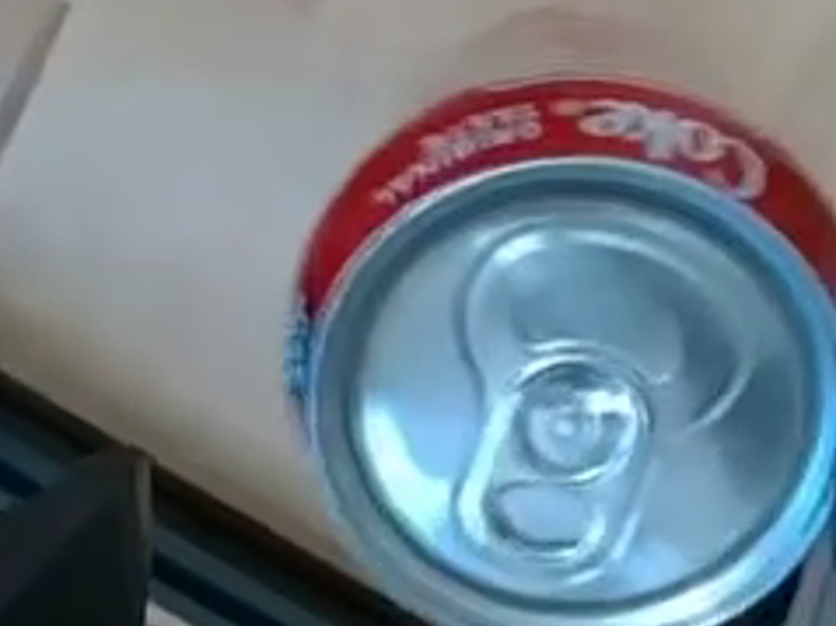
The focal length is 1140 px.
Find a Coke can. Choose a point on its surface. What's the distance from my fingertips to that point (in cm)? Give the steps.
Where the fingertips would meet: at (494, 504), depth ≈ 11.0 cm
Coke can: at (578, 330), depth ≈ 11.4 cm
Ahead = object depth - fingertip depth = 11.4 - 11.0 = 0.4 cm
Right of the fingertips ≈ 0.9 cm
Down from the fingertips ≈ -1.7 cm
Distance = sqrt(ahead^2 + right^2 + down^2) = sqrt(0.4^2 + 0.9^2 + (-1.7)^2) = 2.0 cm
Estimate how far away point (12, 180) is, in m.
0.245
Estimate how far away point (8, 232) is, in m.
0.249
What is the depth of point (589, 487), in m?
0.118
